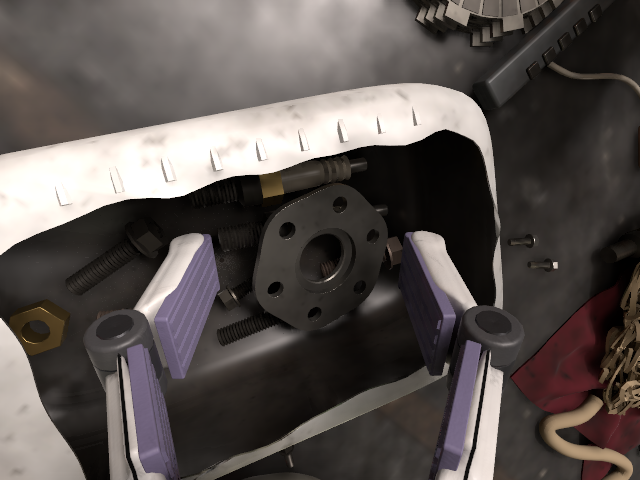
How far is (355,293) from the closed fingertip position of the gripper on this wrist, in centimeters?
4.0

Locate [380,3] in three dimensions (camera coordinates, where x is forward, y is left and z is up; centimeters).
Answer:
(16.2, -2.5, 9.9)

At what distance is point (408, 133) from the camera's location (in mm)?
110

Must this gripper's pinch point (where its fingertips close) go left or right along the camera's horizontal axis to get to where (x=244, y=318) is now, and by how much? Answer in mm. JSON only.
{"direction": "left", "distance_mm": 28}

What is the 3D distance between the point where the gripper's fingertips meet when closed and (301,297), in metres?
0.021

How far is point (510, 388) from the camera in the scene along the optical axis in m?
0.236

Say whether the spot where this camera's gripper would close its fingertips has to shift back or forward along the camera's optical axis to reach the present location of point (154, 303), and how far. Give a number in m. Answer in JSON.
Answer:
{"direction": "back", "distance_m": 0.031}

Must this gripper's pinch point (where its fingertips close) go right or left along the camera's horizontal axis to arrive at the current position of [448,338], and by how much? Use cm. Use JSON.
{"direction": "right", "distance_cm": 3.9}

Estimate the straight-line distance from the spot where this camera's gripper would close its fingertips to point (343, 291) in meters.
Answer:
0.033

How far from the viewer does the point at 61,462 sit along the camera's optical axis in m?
0.097

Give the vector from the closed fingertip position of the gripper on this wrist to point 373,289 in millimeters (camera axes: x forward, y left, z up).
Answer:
(51, -30, -12)

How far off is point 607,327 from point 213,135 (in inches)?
10.87

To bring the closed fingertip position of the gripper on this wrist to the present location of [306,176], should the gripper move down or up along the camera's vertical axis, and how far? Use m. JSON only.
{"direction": "up", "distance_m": 0.037}

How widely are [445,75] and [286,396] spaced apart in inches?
6.17

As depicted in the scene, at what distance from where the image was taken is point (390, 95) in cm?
10.9

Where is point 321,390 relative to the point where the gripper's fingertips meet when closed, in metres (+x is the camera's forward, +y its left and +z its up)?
(0.011, -0.005, -0.045)

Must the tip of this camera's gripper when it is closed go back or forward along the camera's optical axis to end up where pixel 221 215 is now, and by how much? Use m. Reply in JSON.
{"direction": "forward", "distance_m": 0.021}

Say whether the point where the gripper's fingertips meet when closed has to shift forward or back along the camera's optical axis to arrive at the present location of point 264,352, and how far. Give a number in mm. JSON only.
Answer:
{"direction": "forward", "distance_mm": 36}

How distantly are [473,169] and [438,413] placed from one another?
5.96 inches

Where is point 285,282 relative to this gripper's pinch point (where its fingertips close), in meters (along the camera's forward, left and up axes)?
(0.012, 0.009, -0.004)
